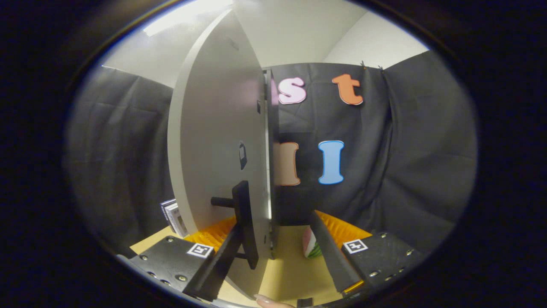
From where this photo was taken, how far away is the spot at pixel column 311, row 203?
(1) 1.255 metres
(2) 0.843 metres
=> 2
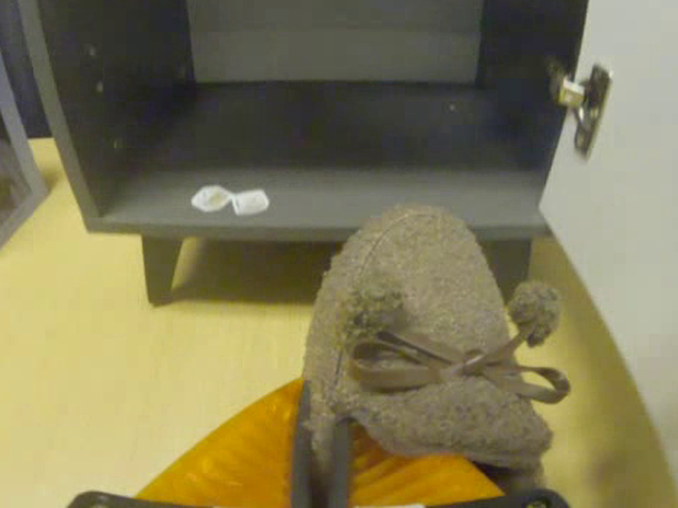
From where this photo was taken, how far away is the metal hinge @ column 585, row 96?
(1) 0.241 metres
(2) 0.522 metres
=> 1
